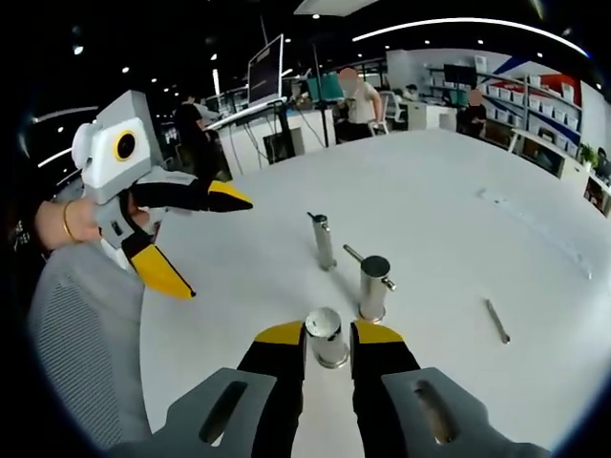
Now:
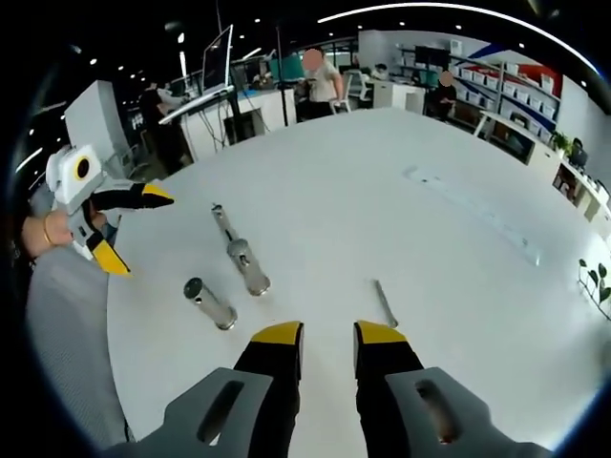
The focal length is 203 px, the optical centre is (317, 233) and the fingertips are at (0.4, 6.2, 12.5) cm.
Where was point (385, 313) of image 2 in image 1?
[497, 330]
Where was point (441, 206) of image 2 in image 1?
[515, 226]
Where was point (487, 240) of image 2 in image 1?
[553, 257]
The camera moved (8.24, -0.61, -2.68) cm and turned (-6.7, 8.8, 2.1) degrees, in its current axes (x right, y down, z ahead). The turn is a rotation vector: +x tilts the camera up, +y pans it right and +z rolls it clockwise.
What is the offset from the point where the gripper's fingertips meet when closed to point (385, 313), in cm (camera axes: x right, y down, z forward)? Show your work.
In image 1: (497, 330)
Lens distortion: too large to triangulate
Estimated depth ~ 17.0 cm
Right of the camera ~ 6.3 cm
Down from the camera ~ 7.4 cm
From the fingertips = (right, down, depth) - fingertips = (6.3, 7.4, 17.0) - (0.4, 6.2, 12.5) = (5.9, 1.2, 4.5) cm
Would closing now pinch that exact spot? no
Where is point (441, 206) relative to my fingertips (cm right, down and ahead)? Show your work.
In image 1: (515, 226)
Lens distortion: too large to triangulate
Estimated depth ~ 26.9 cm
Right of the camera ~ 19.2 cm
Down from the camera ~ -4.1 cm
From the fingertips = (right, down, depth) - fingertips = (19.2, -4.1, 26.9) - (0.4, 6.2, 12.5) = (18.8, -10.3, 14.4) cm
Would closing now pinch that exact spot? no
